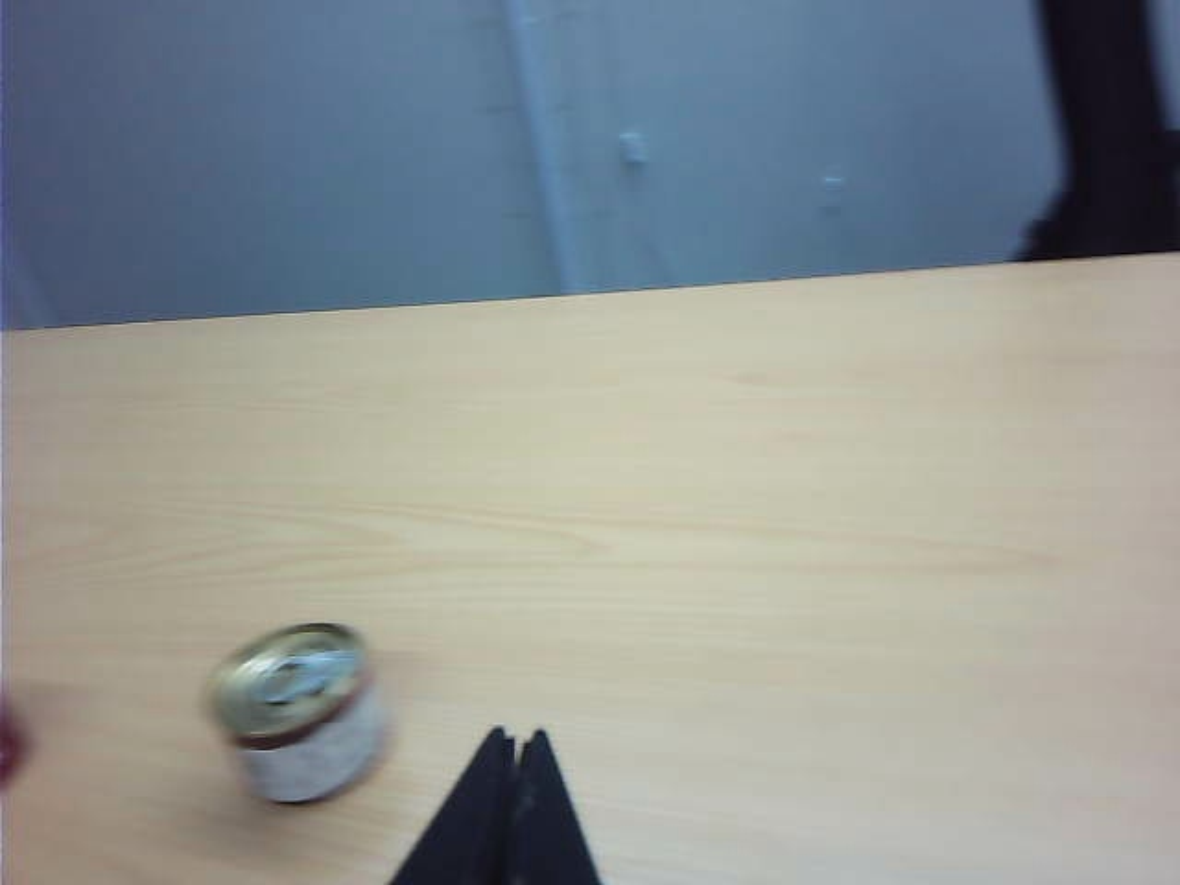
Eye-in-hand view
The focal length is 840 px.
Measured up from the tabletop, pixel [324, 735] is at 1 in.
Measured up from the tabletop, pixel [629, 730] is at 0 in.
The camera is 9 in above the tabletop.
